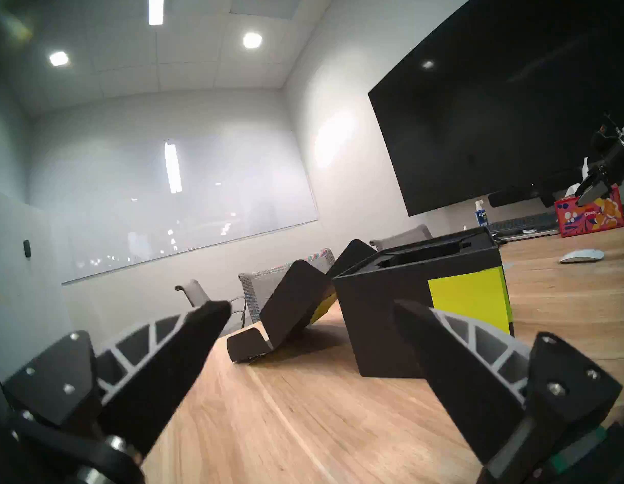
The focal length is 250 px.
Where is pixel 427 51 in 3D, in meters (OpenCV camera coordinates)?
(0.655, -1.079, 1.222)

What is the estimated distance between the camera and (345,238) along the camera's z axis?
2647 millimetres

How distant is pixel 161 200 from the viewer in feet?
7.69

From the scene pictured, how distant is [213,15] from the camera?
68.23 inches

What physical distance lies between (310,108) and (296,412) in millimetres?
2838

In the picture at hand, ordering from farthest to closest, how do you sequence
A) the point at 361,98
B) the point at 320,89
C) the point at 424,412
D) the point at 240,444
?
1. the point at 320,89
2. the point at 361,98
3. the point at 240,444
4. the point at 424,412

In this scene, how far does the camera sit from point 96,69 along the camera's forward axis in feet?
5.72

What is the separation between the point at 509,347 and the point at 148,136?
3094 millimetres

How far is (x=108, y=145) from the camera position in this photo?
7.129 feet

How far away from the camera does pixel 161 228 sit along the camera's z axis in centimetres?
231.9

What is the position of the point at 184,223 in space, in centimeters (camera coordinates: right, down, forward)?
(-127.4, -18.8, 241.0)

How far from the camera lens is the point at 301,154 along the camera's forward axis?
3.02m

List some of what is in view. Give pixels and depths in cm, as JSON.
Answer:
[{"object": "box", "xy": [411, 288], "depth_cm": 29.5}]

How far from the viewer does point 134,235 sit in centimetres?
220.3

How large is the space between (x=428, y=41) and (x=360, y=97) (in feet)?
2.62

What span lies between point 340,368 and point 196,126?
115.68 inches

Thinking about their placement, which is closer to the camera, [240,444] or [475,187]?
[240,444]

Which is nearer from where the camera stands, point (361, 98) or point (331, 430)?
point (331, 430)
